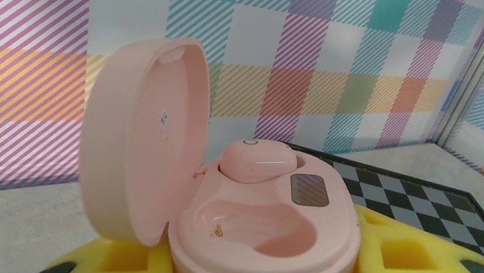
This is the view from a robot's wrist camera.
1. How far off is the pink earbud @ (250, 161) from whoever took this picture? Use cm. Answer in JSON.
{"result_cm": 8.5}
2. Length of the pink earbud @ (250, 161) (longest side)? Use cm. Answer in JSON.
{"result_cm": 2.0}
